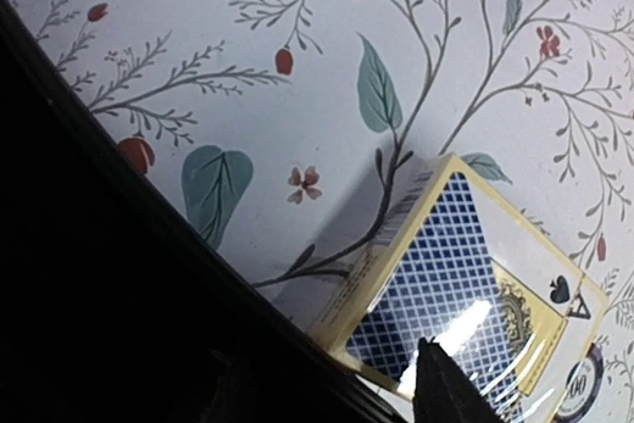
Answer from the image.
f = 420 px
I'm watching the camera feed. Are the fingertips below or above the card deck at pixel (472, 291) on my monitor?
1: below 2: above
1: below
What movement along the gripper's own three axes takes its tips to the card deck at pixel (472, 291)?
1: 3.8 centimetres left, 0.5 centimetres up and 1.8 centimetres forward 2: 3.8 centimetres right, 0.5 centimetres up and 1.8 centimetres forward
2: 3.8 centimetres right, 0.5 centimetres up and 1.8 centimetres forward
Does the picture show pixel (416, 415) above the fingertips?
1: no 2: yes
1: no
